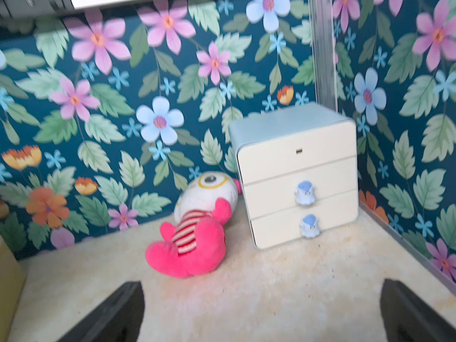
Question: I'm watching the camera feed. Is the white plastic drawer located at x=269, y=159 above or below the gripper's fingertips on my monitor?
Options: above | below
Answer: above

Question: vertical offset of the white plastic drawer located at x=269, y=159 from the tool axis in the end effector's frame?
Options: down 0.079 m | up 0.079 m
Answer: down 0.079 m

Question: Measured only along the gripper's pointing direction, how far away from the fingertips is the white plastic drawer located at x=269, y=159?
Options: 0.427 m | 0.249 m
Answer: 0.249 m

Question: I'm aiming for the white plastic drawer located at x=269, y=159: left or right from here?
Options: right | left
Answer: right

